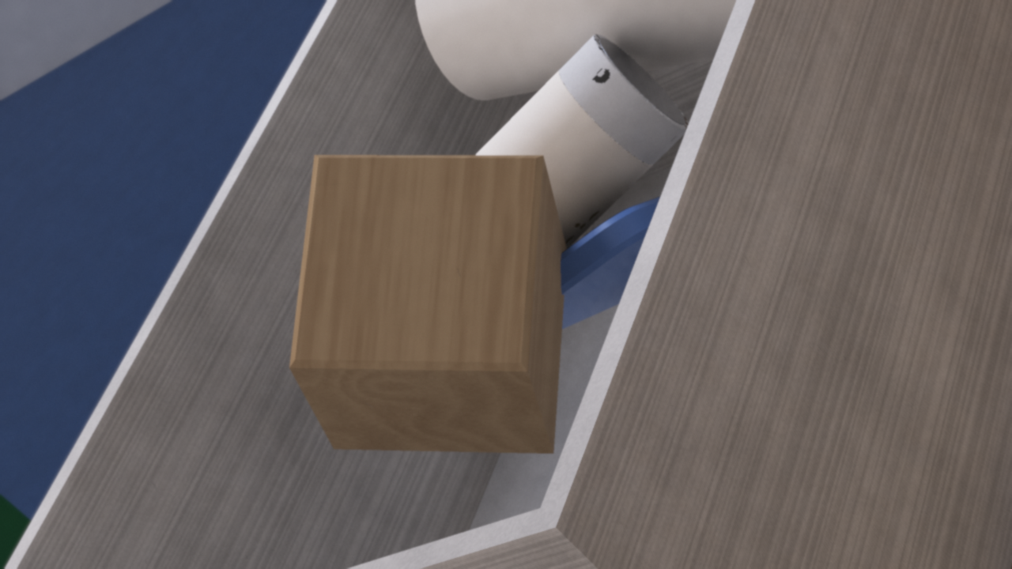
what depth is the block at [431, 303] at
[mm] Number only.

520

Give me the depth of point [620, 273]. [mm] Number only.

607

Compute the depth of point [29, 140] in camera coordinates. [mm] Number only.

4795

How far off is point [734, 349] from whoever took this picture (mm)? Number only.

467

